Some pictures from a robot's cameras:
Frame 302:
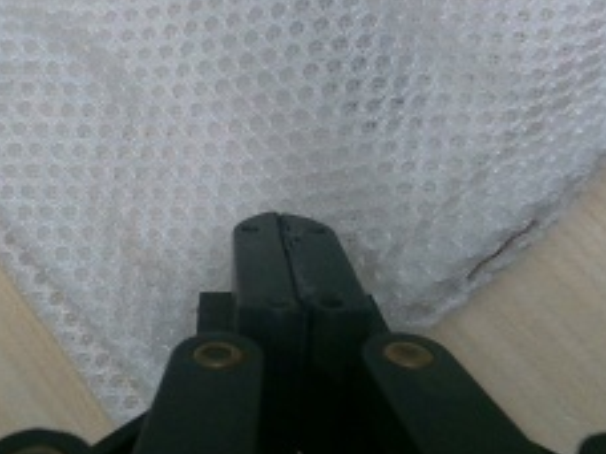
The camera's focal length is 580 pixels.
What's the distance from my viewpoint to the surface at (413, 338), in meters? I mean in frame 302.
0.072 m
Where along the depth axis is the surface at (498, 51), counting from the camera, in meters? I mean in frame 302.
0.102 m
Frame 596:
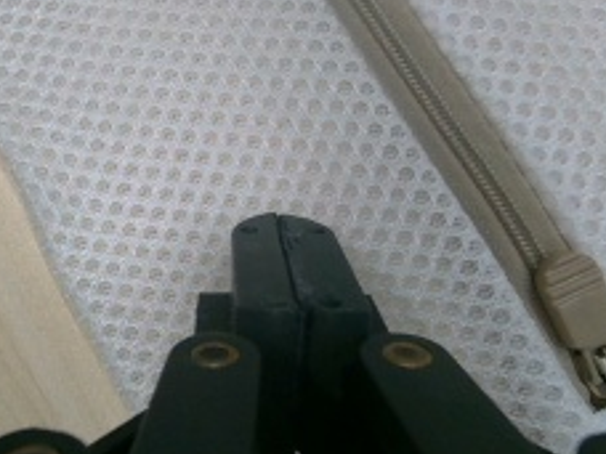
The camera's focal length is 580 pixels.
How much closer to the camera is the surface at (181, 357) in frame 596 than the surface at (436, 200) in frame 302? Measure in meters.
0.034 m
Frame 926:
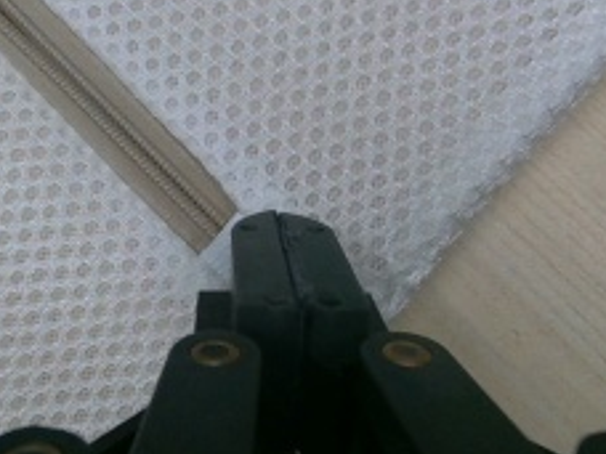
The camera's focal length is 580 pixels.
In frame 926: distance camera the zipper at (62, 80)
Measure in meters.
0.116 m
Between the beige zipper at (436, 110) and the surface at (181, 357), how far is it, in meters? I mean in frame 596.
0.073 m
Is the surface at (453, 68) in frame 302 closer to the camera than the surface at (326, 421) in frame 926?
no
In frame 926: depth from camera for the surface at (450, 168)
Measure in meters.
0.114 m
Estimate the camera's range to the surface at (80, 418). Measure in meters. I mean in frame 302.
0.106 m
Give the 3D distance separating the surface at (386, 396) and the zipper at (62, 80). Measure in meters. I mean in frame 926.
0.093 m
